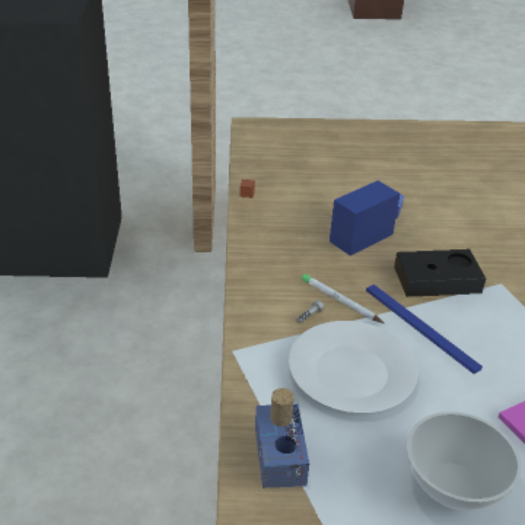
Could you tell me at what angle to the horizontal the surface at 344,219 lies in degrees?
90
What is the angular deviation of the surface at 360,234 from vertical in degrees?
0
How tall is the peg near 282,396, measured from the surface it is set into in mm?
33
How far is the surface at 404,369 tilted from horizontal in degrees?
17
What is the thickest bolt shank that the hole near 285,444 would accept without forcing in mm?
22
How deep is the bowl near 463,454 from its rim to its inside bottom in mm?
46
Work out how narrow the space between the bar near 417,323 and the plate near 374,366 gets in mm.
43
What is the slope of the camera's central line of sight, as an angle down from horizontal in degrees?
38
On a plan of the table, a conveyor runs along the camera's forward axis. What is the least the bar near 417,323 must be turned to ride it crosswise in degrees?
53
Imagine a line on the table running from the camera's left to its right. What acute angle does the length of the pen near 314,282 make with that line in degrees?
42
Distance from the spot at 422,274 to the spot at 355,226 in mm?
111
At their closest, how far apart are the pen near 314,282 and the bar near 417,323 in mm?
26
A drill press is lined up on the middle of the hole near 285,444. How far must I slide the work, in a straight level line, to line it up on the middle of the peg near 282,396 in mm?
34
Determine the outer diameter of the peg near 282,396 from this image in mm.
22
